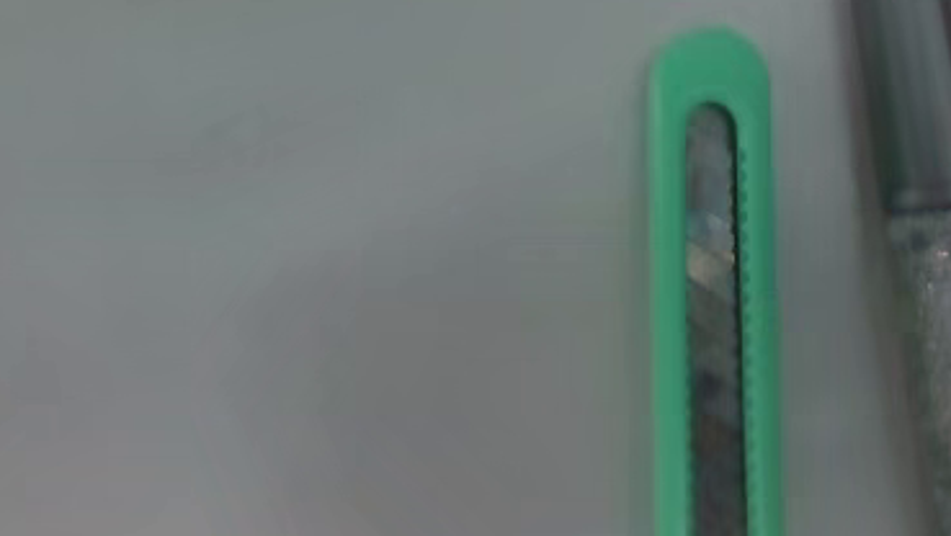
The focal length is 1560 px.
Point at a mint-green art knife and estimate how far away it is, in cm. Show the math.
Pixel: (720, 514)
Endpoints: (654, 346), (777, 344)
Size in the image = sqrt((777 - 654)^2 + (346 - 344)^2) = 123 px
Actual size ≈ 1.5 cm
Distance = focal length * actual size / size in the image = 1560 * 1.5 / 123 = 19.0 cm
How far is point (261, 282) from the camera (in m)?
0.20
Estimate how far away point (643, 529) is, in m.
0.19
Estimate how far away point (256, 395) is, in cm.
19.8
